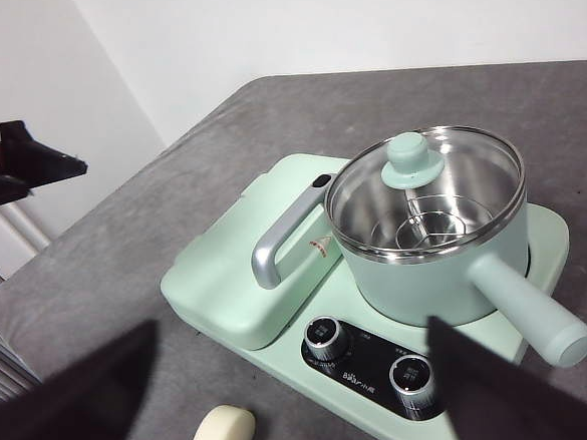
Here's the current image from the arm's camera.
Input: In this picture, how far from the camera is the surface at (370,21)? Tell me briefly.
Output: Approximately 84.6 centimeters.
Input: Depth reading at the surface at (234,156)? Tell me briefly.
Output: Approximately 85.8 centimeters.
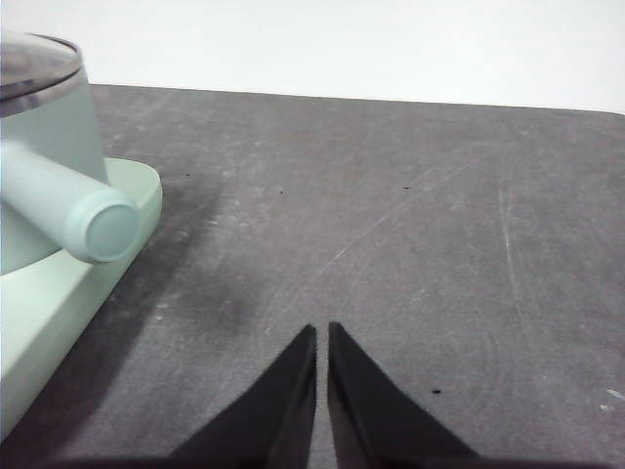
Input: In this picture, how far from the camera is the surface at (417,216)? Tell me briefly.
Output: Approximately 39.8 centimeters.
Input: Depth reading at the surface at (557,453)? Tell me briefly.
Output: Approximately 21.7 centimeters.
